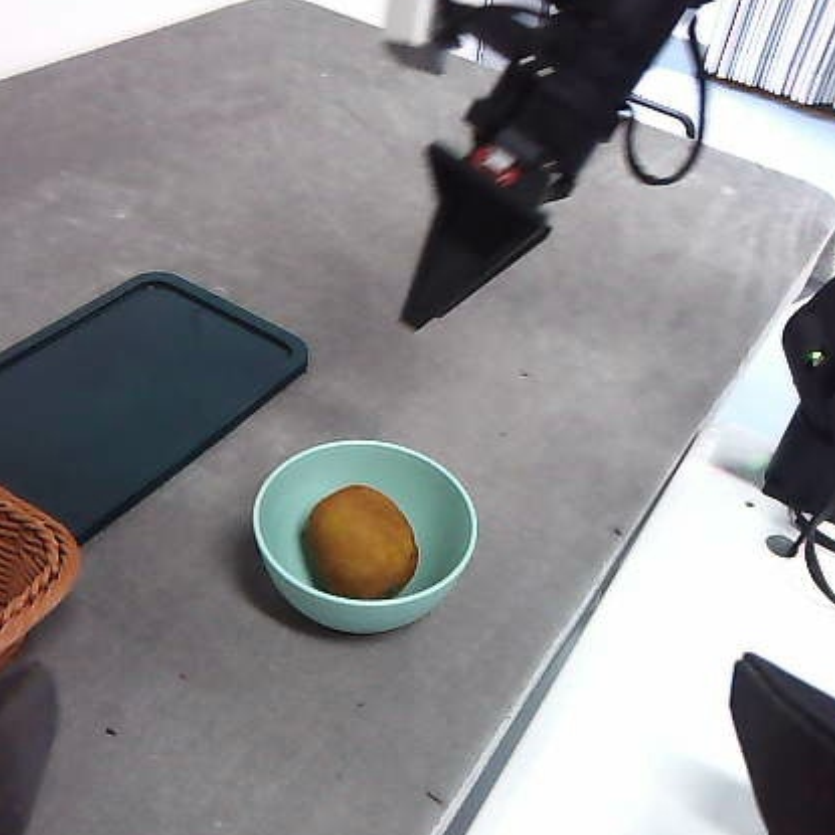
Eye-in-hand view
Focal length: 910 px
what's the side-to-side gap from the fingers to the teal bowl located at [286, 550]
Report lengths in cm. Leave out the unit. Count left as positive.
6
Where does the orange-brown fruit located at [359, 542] sit, left or right, with respect to the gripper?
left
Tell me how much farther the gripper must advance to line up with the orange-brown fruit located at [359, 542]. Report lengths in cm. Leave out the unit.
34
How much further along its pointing direction must the tool tip go to reach the level of the teal bowl located at [286, 550]? Report lengths in cm. Leave out the unit.
36
